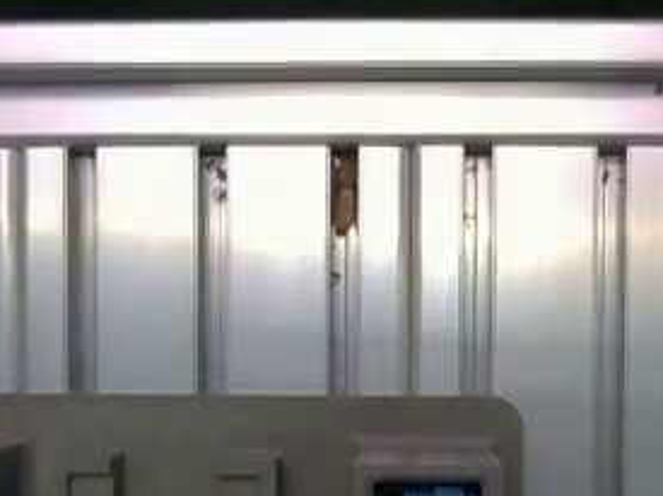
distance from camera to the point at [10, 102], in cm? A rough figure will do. Around 31 cm
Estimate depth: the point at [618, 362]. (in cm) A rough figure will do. Around 28 cm
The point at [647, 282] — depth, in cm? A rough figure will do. Around 28 cm
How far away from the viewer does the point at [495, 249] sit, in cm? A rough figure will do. Around 29 cm
